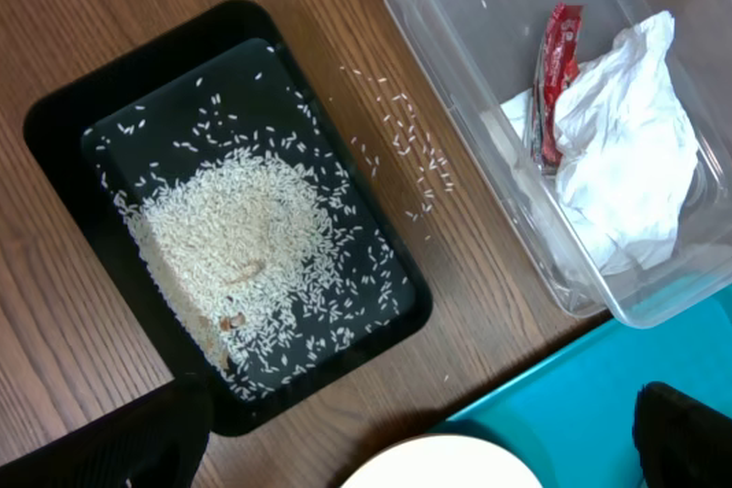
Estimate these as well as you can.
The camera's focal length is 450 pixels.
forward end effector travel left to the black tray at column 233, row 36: 11.7 in.
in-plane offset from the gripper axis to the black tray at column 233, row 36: Left: 5.7 in, up: 2.6 in.
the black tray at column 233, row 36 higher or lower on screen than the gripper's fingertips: Higher.
